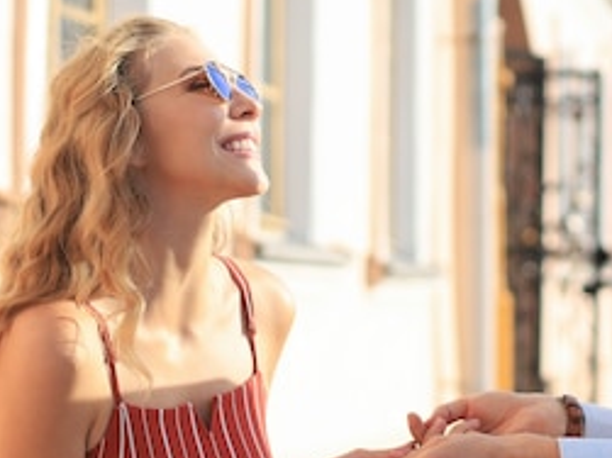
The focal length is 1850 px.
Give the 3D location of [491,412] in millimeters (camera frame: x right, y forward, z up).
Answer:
(297, 2959, -296)

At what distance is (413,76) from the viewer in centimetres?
1046

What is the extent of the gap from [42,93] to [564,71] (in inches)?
348

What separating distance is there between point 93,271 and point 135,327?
102mm

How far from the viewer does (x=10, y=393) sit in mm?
2553

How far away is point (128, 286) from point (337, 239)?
6.17 m

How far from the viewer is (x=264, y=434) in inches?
116

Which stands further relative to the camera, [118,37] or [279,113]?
[279,113]

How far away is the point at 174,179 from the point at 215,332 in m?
0.25

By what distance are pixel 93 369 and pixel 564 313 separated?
13049 mm

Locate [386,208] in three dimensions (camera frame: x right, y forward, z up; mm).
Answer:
(428, 9875, 111)

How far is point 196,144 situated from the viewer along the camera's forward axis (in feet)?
9.29

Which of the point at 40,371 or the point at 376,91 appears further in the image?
the point at 376,91

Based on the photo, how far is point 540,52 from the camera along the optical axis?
49.6ft

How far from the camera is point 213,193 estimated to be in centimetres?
286

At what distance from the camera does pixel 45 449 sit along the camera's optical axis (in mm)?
2532

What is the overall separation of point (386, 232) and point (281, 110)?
1.50 m

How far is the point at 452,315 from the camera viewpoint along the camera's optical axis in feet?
37.6

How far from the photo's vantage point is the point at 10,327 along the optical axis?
2.64 metres

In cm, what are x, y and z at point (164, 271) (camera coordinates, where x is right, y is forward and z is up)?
(-21, 286, -7)
